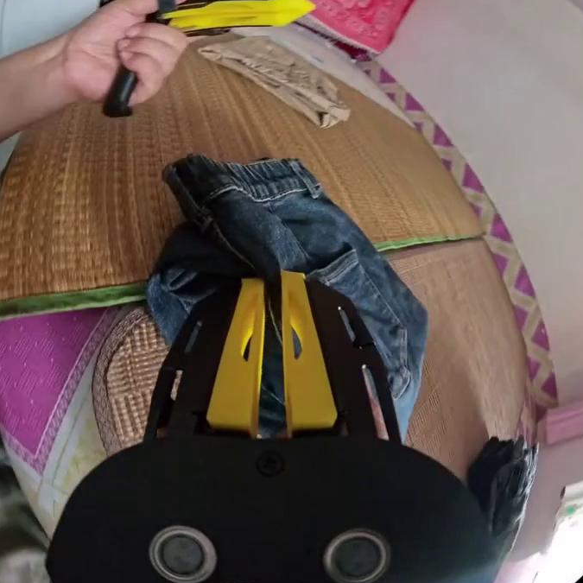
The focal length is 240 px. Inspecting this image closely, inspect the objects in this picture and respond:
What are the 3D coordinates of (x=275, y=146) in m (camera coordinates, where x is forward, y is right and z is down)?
(0.467, -0.033, -0.306)

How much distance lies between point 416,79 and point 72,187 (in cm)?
245.8

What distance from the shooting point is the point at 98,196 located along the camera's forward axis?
23.8 centimetres

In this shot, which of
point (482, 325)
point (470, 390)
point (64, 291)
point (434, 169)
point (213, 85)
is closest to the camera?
point (64, 291)

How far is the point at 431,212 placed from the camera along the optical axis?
86.5cm

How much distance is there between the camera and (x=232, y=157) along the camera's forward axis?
1.281 ft

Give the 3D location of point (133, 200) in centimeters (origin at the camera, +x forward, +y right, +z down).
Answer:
(26.5, -20.4, -11.5)

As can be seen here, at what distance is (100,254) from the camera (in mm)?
225

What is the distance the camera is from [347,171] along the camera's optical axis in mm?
592

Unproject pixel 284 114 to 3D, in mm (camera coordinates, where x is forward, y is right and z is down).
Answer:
(542, -14, -459)

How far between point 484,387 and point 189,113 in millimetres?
1130

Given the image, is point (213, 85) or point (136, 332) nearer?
point (136, 332)

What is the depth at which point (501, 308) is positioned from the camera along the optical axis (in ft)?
3.56

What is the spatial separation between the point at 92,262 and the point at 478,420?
38.04 inches

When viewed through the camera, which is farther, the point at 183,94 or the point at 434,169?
the point at 434,169

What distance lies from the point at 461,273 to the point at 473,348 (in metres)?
0.31

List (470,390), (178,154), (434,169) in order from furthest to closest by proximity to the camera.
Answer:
(434,169), (470,390), (178,154)

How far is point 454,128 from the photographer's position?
1.38m

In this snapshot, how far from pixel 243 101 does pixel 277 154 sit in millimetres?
187

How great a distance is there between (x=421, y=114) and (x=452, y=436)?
2.17m

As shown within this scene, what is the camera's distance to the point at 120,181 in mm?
260

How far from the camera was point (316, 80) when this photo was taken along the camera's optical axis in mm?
678
